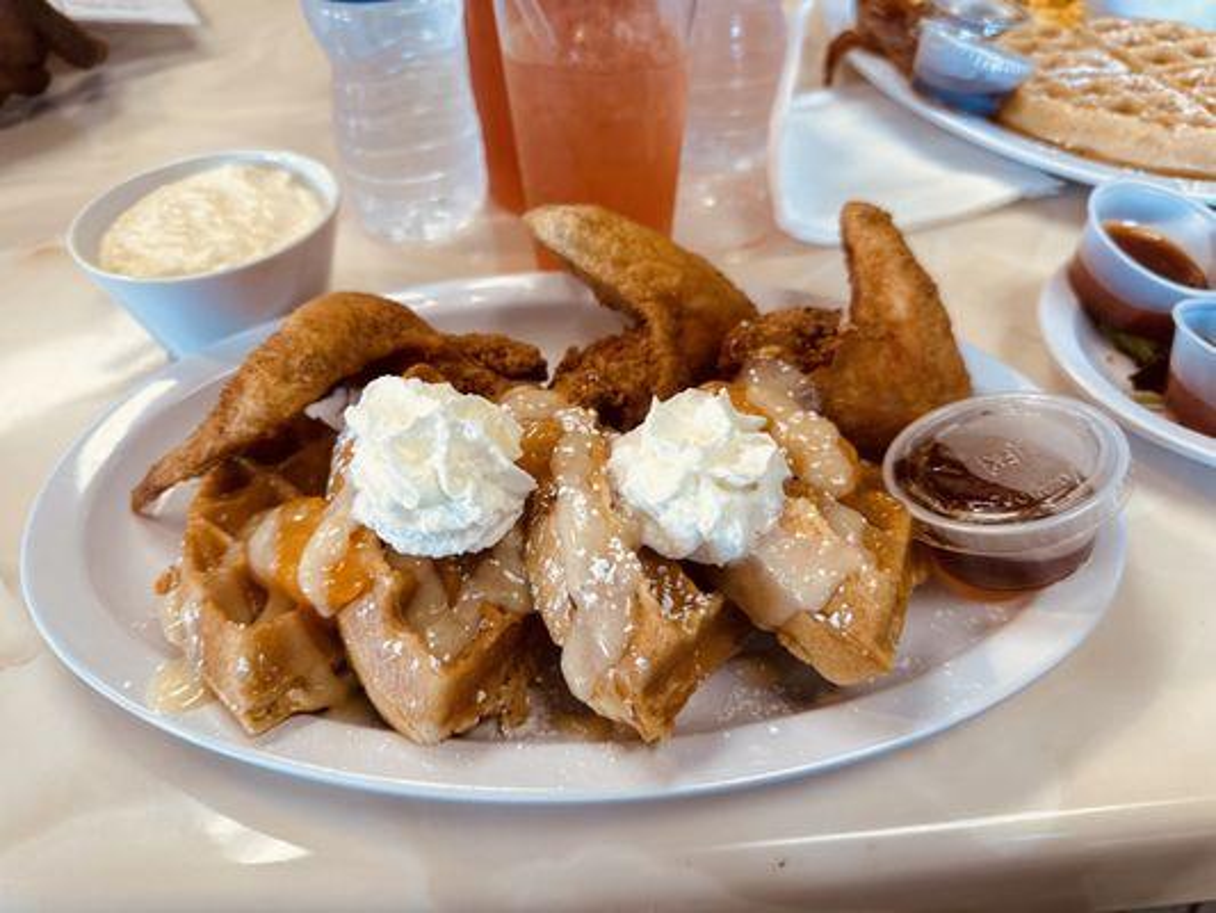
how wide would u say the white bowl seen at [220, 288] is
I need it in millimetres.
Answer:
85 millimetres.
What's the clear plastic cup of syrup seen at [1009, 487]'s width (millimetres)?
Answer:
67 millimetres.
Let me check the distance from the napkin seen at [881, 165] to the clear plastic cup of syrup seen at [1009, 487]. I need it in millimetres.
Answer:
270 millimetres.
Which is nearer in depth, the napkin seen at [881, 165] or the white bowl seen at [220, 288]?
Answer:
The white bowl.
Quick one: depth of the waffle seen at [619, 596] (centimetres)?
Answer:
43.5 centimetres.
